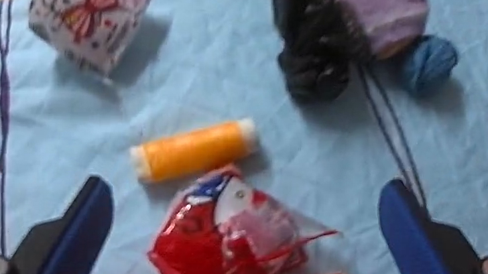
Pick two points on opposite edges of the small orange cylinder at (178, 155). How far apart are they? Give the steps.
Actual size ≈ 5.5 cm
Edge pixels: (134, 167), (257, 136)
Apparent size = √((257 - 134)² + (167 - 136)²) = 127 px
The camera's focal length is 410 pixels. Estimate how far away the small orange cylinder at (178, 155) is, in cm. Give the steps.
Depth = focal length · actual size / apparent size = 410 · 5.5 / 127 = 17.8 cm
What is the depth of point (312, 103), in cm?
21.3
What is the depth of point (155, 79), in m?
0.21
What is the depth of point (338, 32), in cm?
18.8
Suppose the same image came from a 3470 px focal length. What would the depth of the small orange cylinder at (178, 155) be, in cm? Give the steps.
Depth = focal length · actual size / apparent size = 3470 · 5.5 / 127 = 150.3 cm
